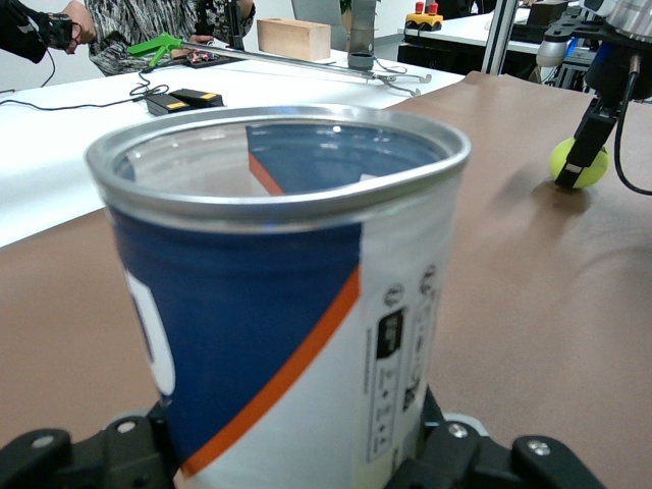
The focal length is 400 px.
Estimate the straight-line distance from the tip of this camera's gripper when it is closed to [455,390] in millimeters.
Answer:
158

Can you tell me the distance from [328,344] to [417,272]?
0.94 inches

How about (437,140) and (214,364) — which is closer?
(214,364)

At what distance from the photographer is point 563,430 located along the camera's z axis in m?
0.257

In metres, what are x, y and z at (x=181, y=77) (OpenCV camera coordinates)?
(-0.378, -0.438, 1.006)

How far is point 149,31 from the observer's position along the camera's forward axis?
4.109ft

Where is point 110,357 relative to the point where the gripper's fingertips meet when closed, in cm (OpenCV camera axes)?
(-15.5, 1.9, 13.1)

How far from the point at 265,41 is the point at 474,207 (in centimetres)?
103.6

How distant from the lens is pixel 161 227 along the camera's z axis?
7.1cm

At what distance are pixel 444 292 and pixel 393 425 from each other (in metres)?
0.281

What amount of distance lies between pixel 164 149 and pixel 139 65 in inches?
48.77

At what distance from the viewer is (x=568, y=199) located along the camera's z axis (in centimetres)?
51.3

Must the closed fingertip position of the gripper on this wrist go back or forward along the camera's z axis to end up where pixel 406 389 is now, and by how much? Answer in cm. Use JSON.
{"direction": "back", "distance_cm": 6.7}

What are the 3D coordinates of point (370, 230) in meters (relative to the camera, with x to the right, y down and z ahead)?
(0.008, -0.003, 0.073)

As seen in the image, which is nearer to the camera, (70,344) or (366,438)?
(366,438)

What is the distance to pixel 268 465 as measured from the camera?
0.089 meters

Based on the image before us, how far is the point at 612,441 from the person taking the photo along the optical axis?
0.251 m

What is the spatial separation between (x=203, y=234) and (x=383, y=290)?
0.119ft

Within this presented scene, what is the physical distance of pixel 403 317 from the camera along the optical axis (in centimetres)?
8.6

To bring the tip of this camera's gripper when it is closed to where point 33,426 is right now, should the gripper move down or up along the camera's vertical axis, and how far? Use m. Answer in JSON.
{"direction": "down", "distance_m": 0.051}

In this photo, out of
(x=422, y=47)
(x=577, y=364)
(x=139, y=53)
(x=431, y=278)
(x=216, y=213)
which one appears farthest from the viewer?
(x=422, y=47)

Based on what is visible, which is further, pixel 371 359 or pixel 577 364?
pixel 577 364

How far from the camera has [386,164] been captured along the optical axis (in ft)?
0.399

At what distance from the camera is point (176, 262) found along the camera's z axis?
0.240ft

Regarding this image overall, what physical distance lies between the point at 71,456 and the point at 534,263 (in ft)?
1.340

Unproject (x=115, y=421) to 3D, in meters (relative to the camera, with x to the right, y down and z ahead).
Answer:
(-0.061, 0.049, 0.111)

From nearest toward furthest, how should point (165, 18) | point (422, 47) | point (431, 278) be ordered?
point (431, 278)
point (165, 18)
point (422, 47)
